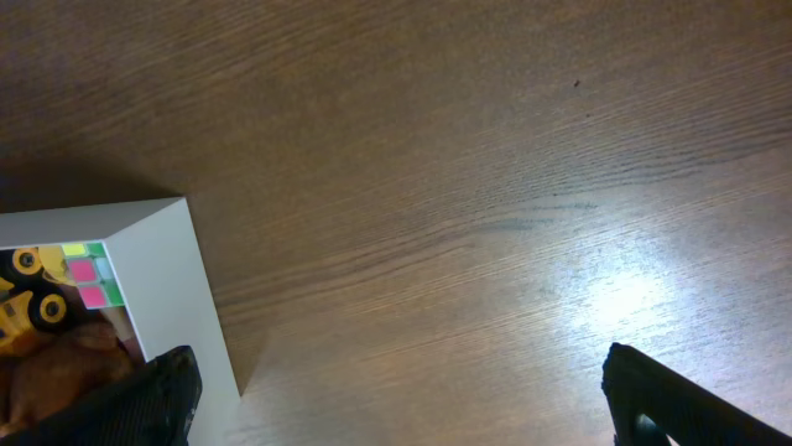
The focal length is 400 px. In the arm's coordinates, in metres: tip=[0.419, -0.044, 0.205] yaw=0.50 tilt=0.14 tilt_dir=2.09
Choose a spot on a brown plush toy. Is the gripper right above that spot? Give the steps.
Brown plush toy: at (83, 361)
Where the gripper would land: (394, 185)
Offset right in the image ≈ -0.231 m
Offset up in the image ≈ -0.127 m
Image right, in the arm's axes = (cos(yaw), sin(yaw)) = (cos(0.50), sin(0.50)) = (0.878, 0.479)
Image up, in the arm's axes = (-sin(yaw), cos(yaw)) = (-0.479, 0.878)
Move = offset right × image right + offset up × image up = -0.231 × (0.878, 0.479) + (-0.127) × (-0.479, 0.878) = (-0.142, -0.222) m
Target = tip + move = (0.419, -0.044) + (-0.142, -0.222) = (0.277, -0.266) m
Distance to move = √((-0.142)² + (-0.222)²) = 0.264 m
Lined up (within 0.02 m)? 0.264 ≥ 0.02, so no
